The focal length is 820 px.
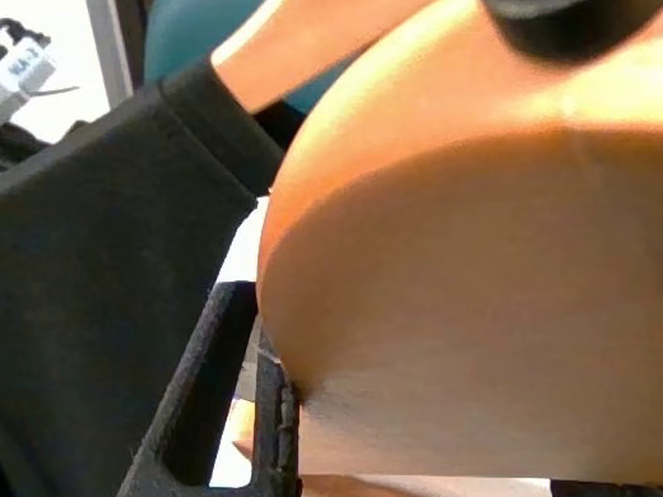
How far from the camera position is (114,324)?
29.6cm

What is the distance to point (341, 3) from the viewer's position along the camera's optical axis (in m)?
0.244

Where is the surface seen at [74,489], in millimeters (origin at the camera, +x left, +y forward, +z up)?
(103, 331, -97)

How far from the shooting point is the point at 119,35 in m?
1.586

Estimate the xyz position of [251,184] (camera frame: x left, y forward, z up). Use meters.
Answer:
(0.026, 0.270, 0.021)

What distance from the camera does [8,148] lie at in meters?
0.459

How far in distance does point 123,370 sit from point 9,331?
0.042 metres

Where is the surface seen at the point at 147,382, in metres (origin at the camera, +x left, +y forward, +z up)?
(0.068, 0.307, -0.050)

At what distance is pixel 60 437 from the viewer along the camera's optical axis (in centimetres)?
31.8

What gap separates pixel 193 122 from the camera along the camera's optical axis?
263 mm

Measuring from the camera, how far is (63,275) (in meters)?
0.289

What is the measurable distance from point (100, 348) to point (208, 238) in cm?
6.2

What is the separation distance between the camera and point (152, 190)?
0.275 m

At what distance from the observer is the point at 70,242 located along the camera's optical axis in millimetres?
284
